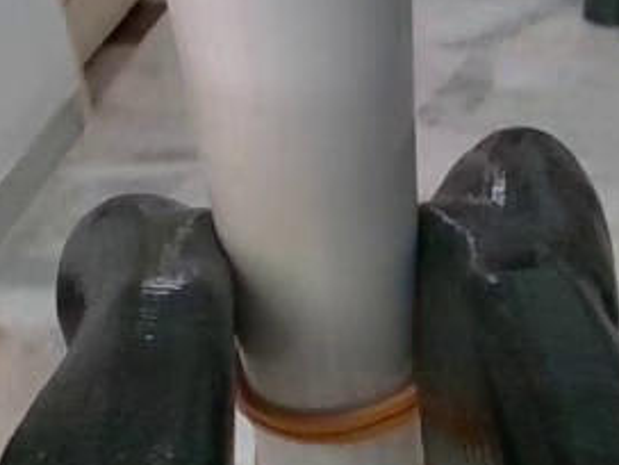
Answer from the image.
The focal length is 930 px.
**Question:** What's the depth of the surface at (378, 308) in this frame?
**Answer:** about 9.2 cm

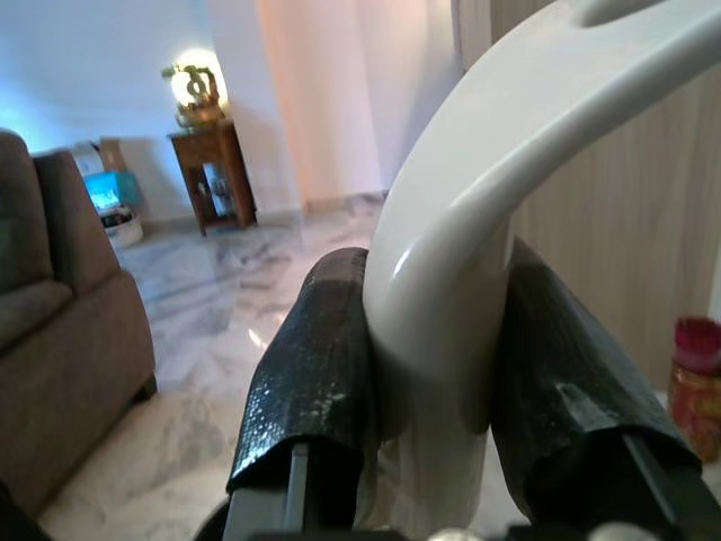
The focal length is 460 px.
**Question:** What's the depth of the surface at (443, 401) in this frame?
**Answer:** about 6.8 cm

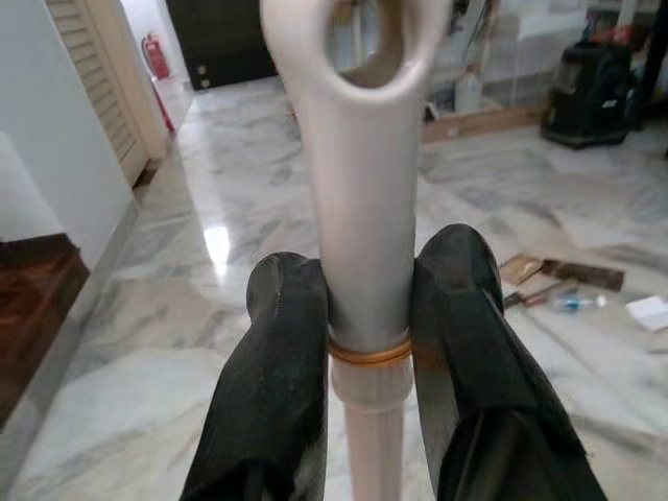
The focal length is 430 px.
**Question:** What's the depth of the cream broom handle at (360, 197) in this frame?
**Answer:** about 7.6 cm

